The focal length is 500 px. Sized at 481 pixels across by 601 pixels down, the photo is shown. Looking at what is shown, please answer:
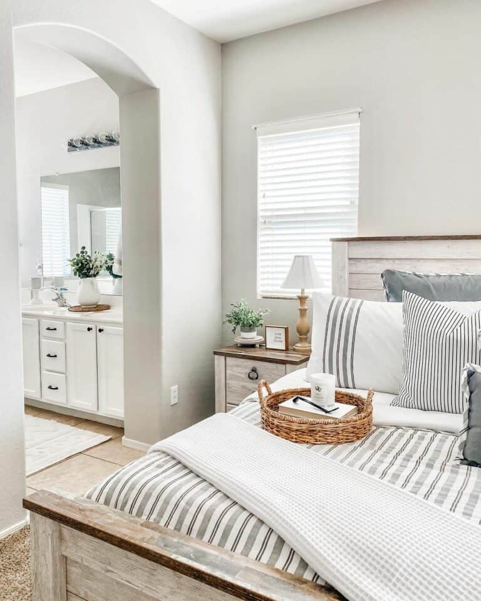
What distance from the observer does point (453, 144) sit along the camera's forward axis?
109 inches

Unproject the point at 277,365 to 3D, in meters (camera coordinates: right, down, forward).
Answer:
(0.22, 0.39, 2.96)

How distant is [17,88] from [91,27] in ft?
7.48

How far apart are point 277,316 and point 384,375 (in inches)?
57.1

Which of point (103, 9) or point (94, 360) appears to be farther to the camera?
point (94, 360)

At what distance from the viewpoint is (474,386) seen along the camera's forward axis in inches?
56.8

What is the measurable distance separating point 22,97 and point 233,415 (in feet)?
13.7

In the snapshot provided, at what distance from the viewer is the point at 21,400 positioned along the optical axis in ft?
7.36

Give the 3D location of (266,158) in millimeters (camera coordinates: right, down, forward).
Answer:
(177, -968, 3396)

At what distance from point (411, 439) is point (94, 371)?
2.52m

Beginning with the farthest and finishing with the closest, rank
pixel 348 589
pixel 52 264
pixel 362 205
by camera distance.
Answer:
pixel 52 264 → pixel 362 205 → pixel 348 589

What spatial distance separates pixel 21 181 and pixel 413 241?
370cm

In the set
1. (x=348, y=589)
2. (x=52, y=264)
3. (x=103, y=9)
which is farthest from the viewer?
(x=52, y=264)

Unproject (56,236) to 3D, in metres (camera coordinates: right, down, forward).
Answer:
(-1.68, -0.58, 4.55)

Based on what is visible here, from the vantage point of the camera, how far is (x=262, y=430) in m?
1.54

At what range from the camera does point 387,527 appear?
39.8 inches

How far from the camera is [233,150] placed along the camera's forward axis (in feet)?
11.6

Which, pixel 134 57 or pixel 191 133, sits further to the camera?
pixel 191 133

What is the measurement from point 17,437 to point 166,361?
1.06m

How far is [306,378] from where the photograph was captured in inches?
89.8

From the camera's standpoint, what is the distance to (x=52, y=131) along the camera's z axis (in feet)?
14.6

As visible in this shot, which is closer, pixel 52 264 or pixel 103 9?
pixel 103 9

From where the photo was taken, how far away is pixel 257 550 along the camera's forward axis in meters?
1.06
